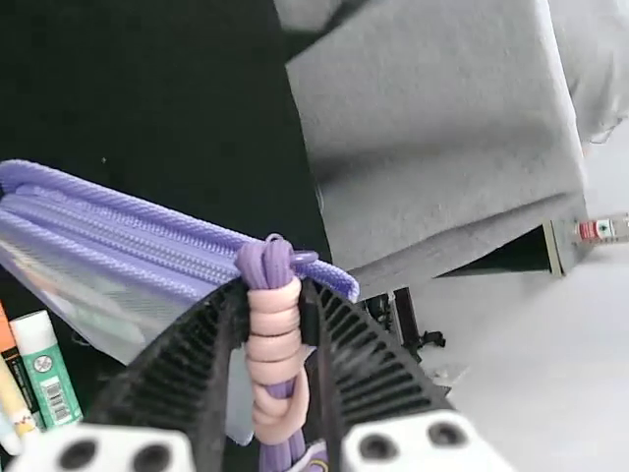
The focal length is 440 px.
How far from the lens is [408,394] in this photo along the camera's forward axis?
3.54 inches

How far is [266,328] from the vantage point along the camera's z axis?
0.125 m

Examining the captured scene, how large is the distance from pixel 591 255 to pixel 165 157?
148.4 centimetres

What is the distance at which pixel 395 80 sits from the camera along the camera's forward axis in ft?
1.677

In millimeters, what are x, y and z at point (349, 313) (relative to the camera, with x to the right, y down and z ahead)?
(7, 20, 114)

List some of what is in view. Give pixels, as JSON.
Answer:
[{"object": "lilac pouch", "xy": [119, 237]}]

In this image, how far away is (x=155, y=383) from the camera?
0.294 feet

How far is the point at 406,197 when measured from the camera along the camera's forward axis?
558 mm

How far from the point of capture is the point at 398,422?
0.082 metres

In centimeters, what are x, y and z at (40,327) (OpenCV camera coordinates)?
(-16.7, 5.4, 26.5)

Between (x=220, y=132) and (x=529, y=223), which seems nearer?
(x=220, y=132)

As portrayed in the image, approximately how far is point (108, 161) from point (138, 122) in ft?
0.127

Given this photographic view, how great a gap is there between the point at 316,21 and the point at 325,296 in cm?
48.0

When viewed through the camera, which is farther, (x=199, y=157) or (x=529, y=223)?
(x=529, y=223)

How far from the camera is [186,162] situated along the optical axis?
13.77 inches

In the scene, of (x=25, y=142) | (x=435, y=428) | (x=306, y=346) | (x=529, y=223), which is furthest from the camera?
(x=529, y=223)

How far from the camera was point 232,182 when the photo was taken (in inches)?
14.92

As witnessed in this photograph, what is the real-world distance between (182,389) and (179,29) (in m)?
0.347
